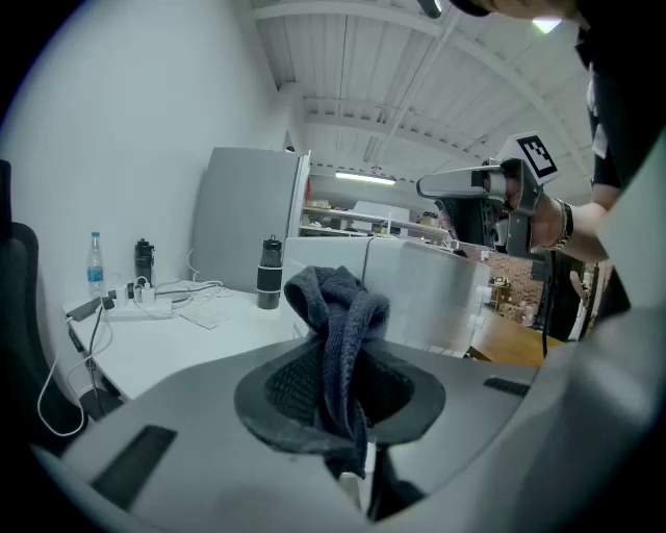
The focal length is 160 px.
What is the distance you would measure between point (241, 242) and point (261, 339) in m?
0.53

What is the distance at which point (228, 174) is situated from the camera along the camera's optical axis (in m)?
0.66

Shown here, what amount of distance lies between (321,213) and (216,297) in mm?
3212

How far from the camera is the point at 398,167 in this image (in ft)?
9.43

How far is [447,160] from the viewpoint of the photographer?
7.164 ft

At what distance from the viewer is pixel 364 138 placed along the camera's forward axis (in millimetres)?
2201

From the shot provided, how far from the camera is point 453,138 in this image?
164.9 centimetres

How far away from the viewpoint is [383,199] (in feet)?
12.14

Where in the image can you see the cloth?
(339, 312)

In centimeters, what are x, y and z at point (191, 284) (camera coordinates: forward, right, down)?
(60.8, -69.0, 11.6)

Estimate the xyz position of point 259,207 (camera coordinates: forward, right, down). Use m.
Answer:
(0.713, -0.367, -0.263)

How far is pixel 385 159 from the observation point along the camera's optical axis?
2.73 m

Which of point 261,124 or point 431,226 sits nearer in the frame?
point 261,124

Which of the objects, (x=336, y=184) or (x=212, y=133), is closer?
(x=212, y=133)

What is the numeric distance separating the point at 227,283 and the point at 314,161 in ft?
11.11

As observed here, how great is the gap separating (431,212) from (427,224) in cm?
34.4

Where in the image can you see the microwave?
(427, 292)

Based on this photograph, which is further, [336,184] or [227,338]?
[336,184]

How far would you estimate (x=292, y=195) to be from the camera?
743 millimetres
